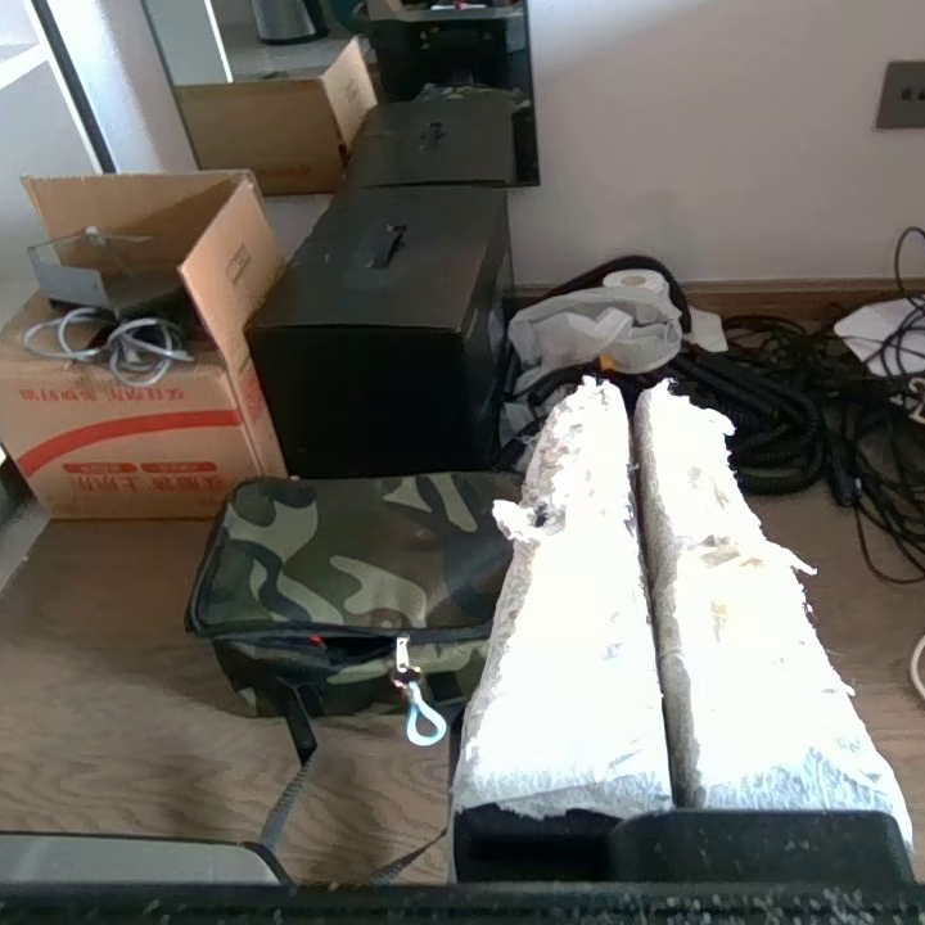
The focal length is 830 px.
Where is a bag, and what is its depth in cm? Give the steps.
Position in the image: (356, 563)
Opposite edges: (351, 479), (357, 713)
Apparent span = √((357 - 351)² + (713 - 479)²) = 234 px
Real span ≈ 23.0 cm
Distance from the camera = focal length × real span / apparent span = 830 × 23.0 / 234 = 81.6 cm
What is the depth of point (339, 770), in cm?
81.7
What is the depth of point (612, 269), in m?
1.320
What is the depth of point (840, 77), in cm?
112.9
